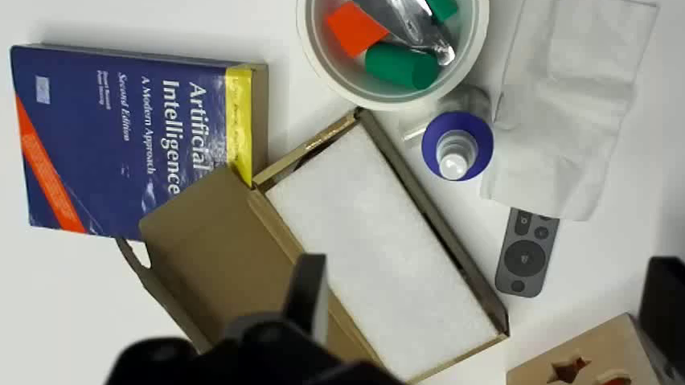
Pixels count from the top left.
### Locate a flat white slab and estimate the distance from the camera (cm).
(379, 247), 55 centimetres

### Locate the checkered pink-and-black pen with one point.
Not in the image.

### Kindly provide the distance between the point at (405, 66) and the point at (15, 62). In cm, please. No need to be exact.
38

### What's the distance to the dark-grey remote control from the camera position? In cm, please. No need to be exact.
56

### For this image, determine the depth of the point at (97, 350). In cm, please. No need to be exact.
71

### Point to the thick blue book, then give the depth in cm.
(109, 129), 58 centimetres

